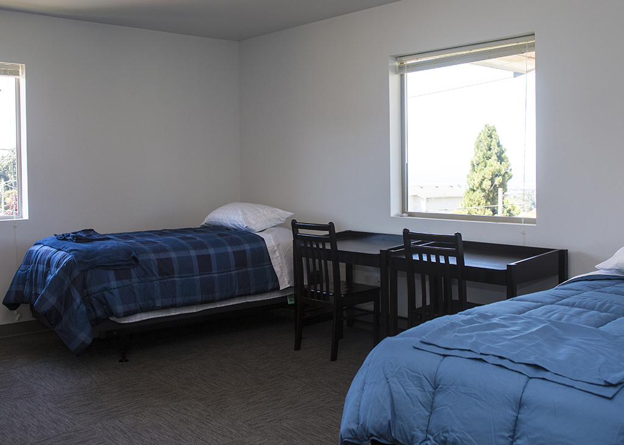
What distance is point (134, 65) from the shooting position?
4.62m

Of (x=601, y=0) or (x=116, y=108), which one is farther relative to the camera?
(x=116, y=108)

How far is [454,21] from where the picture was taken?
361cm

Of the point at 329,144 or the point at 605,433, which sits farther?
the point at 329,144

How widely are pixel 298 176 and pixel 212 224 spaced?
849 millimetres

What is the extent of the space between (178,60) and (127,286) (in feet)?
7.71

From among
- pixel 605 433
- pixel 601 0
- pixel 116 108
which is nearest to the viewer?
pixel 605 433

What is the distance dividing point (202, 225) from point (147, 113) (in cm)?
109

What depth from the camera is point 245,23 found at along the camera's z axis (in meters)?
4.53

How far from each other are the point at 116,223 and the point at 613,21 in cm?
379

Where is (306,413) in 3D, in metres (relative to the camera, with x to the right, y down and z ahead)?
(-0.03, 0.92, 2.66)

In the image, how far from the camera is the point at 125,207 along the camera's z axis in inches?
182

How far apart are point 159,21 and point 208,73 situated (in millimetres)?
722

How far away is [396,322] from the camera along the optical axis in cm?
320

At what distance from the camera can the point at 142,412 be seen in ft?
8.82

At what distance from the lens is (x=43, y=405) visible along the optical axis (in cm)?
277

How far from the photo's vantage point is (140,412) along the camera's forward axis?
2.69 meters

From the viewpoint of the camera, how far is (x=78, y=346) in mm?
3191

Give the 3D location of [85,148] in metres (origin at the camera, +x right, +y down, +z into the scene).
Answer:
(-1.81, -0.60, 4.40)

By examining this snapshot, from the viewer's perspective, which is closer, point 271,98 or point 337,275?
point 337,275

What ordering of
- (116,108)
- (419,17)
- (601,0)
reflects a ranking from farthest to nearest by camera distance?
(116,108), (419,17), (601,0)

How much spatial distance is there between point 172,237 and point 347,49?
77.1 inches

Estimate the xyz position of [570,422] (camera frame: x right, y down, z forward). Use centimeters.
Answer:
(62, 48, 133)
